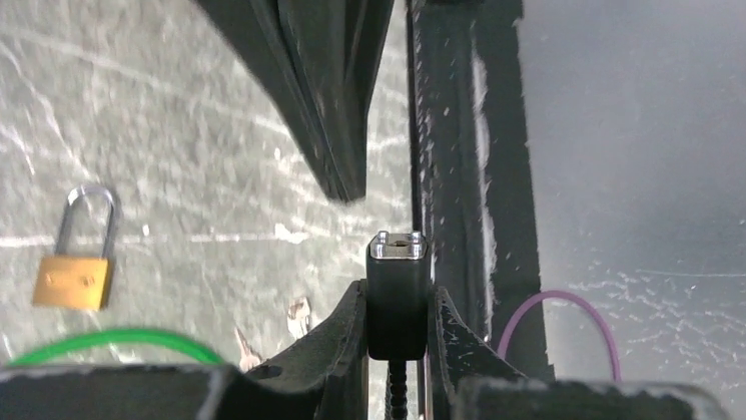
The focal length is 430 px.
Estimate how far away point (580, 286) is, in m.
0.441
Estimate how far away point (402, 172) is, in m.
0.445
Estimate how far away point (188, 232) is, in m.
0.412
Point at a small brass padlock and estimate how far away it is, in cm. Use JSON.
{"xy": [75, 278], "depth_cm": 38.1}
